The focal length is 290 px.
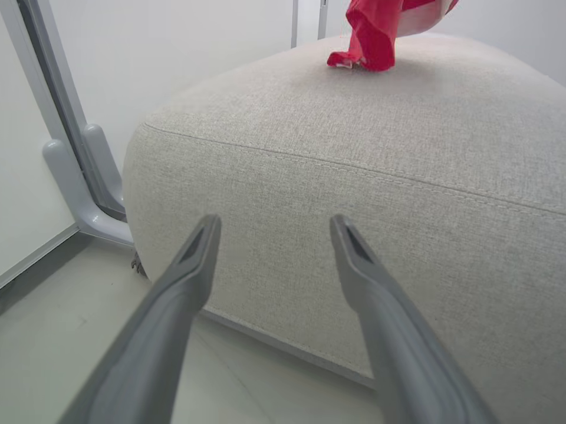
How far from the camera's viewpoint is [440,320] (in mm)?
222

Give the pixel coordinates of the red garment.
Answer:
(372, 35)

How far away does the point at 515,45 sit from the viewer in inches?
37.96

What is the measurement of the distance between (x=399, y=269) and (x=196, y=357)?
1.156ft

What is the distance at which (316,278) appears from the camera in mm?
252

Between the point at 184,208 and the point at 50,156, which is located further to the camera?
the point at 50,156

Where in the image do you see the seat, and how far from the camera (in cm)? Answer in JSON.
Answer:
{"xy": [378, 135], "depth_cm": 22.9}

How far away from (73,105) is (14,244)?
0.25 metres

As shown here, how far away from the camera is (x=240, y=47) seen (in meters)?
0.93

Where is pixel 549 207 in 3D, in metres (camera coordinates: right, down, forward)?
(0.175, -0.003, 0.182)

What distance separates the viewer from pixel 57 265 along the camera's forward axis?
0.56 metres

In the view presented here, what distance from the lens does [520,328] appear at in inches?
7.81

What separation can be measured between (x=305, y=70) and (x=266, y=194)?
0.633 ft

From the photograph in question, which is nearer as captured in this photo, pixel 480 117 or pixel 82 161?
pixel 480 117

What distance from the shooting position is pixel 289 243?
0.811 ft

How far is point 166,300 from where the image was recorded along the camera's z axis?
71 mm

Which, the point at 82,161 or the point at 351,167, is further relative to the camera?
the point at 82,161

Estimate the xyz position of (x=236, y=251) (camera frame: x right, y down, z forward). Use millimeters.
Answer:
(-44, 37, 277)

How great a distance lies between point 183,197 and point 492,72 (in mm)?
393
